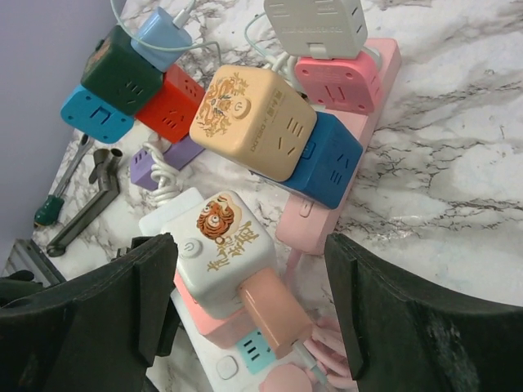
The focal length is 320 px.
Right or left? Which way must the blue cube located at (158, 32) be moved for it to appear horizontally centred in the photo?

right

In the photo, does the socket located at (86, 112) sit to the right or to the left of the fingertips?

left

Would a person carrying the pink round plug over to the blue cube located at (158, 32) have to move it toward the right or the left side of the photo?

left

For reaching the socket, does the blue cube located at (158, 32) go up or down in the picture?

down

